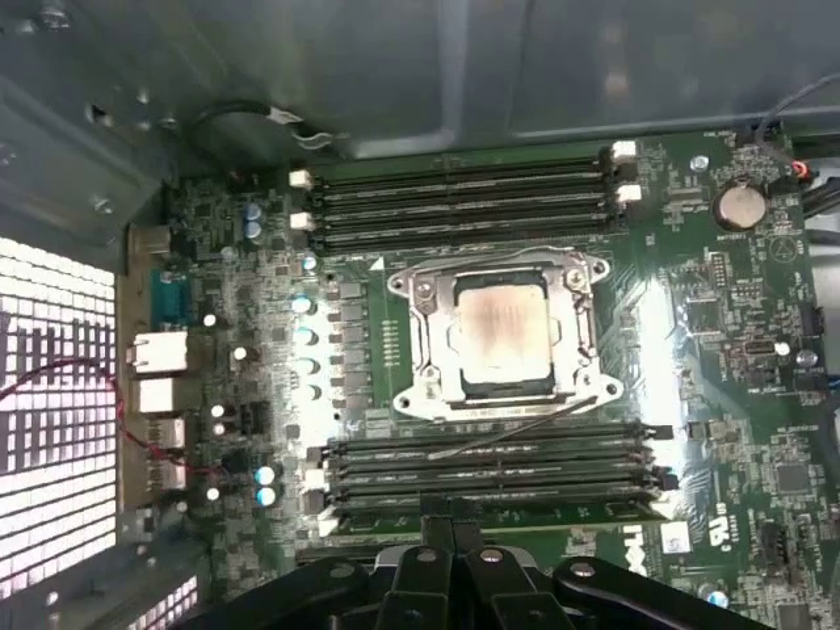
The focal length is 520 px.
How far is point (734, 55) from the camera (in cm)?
19.3
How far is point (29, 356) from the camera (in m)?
0.174
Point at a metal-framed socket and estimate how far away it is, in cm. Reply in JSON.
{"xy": [425, 343], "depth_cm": 24.2}
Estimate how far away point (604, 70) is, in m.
0.197
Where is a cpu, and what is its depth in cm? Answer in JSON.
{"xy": [500, 334], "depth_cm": 23.7}
